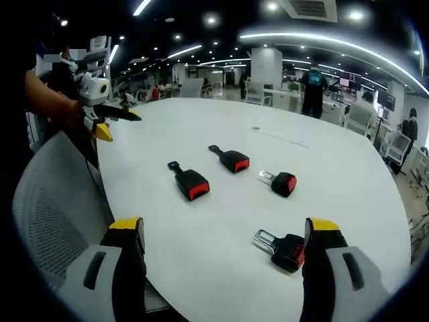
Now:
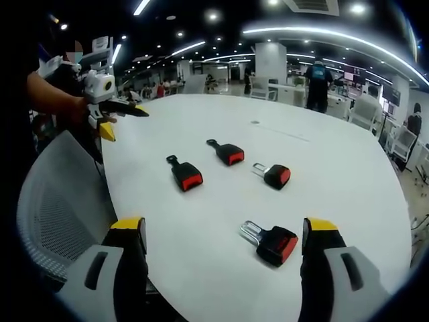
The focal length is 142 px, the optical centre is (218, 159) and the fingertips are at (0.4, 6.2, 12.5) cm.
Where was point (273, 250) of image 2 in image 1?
[289, 257]
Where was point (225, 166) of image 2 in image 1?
[230, 173]
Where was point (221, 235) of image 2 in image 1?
[234, 245]
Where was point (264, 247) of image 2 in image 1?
[280, 255]
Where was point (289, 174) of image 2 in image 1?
[295, 181]
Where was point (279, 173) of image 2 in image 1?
[286, 181]
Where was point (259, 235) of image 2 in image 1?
[273, 243]
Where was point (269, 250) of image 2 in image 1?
[286, 257]
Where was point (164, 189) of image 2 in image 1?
[168, 197]
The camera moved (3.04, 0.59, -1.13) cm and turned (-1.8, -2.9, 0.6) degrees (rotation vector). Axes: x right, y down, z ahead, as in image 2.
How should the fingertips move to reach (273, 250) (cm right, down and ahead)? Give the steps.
Match in image 1: (289, 257)
Lens distortion: too large to triangulate
Depth by eye ≈ 14.9 cm
Right of the camera ≈ 7.1 cm
Down from the camera ≈ 12.0 cm
Offset = (right, down, depth) − fingertips = (7.1, 12.0, 14.9) − (0.4, 6.2, 12.5) = (6.7, 5.8, 2.4) cm
If I closed now, would that point be between the fingertips? no
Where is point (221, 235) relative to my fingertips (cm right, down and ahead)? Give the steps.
Match in image 1: (234, 245)
Lens distortion: too large to triangulate
Depth by eye ≈ 20.3 cm
Right of the camera ≈ 0.4 cm
Down from the camera ≈ 12.0 cm
Offset = (right, down, depth) − fingertips = (0.4, 12.0, 20.3) − (0.4, 6.2, 12.5) = (0.0, 5.8, 7.8) cm
If I closed now, would that point be between the fingertips? no
